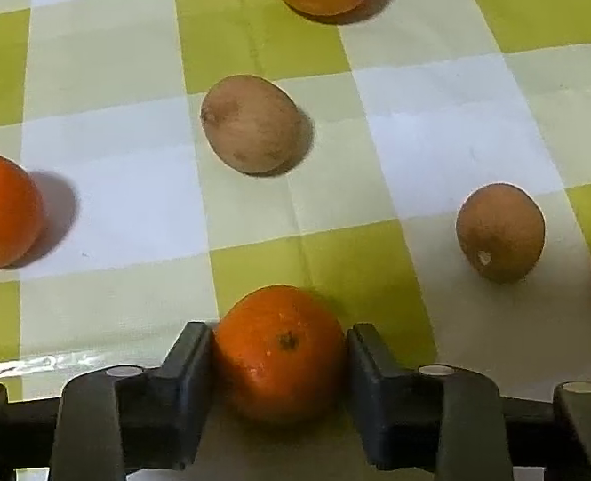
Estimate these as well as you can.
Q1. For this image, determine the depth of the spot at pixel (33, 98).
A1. 202 millimetres

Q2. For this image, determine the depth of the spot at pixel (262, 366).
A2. 133 millimetres

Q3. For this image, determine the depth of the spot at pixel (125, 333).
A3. 168 millimetres

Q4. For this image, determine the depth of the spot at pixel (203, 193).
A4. 188 millimetres

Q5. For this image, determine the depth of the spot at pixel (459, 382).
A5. 102 millimetres

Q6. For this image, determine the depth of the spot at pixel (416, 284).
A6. 177 millimetres

